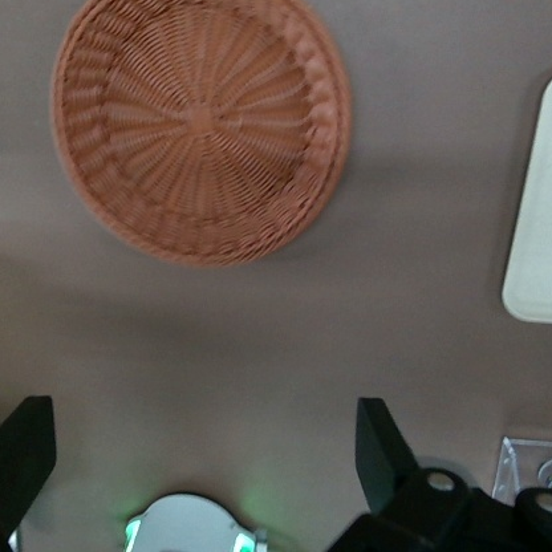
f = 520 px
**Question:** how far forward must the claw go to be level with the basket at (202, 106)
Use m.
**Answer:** I'd say 0.396 metres.

